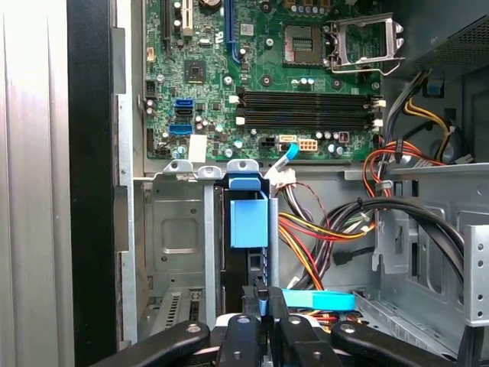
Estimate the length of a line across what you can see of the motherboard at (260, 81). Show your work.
Real size ≈ 23.9 cm
Endpoints: (145, 81), (380, 81)
Apparent size = 380 - 145 = 235 px
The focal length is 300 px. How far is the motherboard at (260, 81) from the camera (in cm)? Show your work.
Distance = focal length * real size / apparent size = 300 * 23.9 / 235 = 30.5 cm
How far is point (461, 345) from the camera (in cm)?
20.2
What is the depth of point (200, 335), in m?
0.102
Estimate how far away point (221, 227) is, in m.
0.168
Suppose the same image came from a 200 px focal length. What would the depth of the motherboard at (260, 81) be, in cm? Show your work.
Distance = focal length * real size / apparent size = 200 * 23.9 / 235 = 20.3 cm
